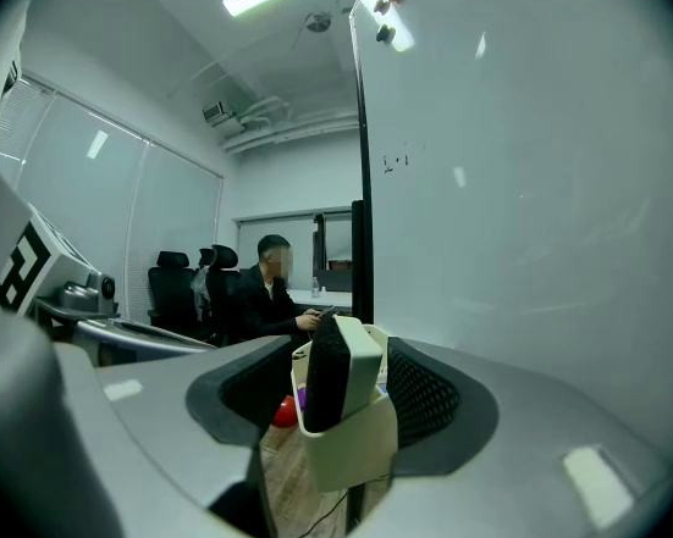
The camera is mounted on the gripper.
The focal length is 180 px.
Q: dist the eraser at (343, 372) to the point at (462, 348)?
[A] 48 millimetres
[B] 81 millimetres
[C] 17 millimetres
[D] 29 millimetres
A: B
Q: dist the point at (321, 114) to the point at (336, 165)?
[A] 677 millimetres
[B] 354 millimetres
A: A
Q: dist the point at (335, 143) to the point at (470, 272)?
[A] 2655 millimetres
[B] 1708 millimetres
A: A
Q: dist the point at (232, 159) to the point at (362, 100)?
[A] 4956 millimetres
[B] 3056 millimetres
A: B
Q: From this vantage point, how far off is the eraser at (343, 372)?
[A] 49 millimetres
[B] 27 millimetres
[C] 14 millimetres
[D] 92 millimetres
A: D
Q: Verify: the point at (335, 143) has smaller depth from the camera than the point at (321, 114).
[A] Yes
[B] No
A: B
